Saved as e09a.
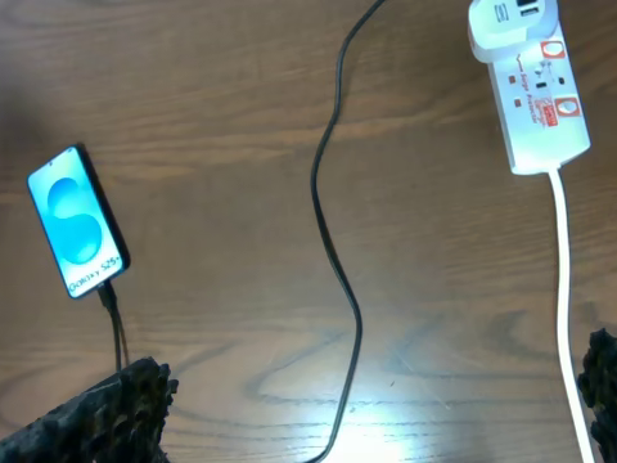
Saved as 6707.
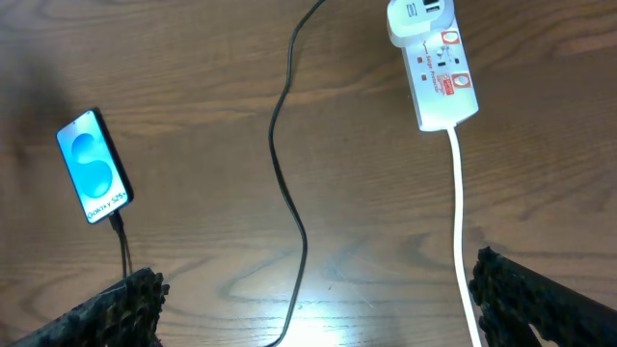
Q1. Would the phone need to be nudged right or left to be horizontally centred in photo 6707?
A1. Right

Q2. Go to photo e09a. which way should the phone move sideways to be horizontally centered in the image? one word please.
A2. Right

